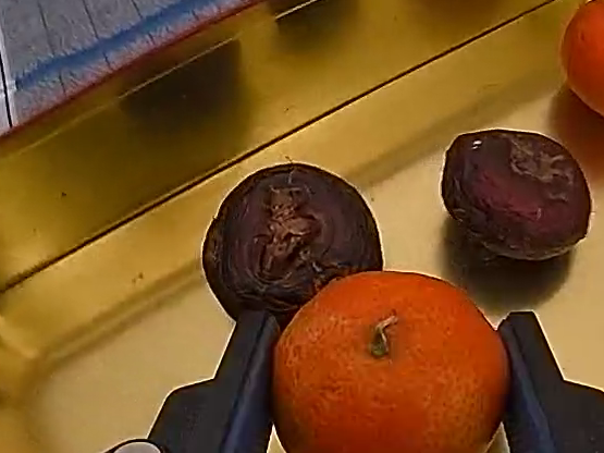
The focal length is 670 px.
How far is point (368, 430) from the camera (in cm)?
9.6
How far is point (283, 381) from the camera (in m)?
0.104
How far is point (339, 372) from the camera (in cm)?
9.9
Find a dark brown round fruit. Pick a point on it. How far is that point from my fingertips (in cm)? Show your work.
Where the fingertips would meet: at (391, 343), depth ≈ 12.9 cm
Dark brown round fruit: at (288, 232), depth ≈ 13.6 cm
Ahead = object depth - fingertip depth = 13.6 - 12.9 = 0.7 cm
Right of the fingertips ≈ -2.1 cm
Down from the fingertips ≈ -2.1 cm
Distance = √(ahead² + right² + down²) = √(0.7² + (-2.1)² + (-2.1)²) = 3.1 cm
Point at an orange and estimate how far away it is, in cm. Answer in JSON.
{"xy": [391, 369], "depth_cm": 9.8}
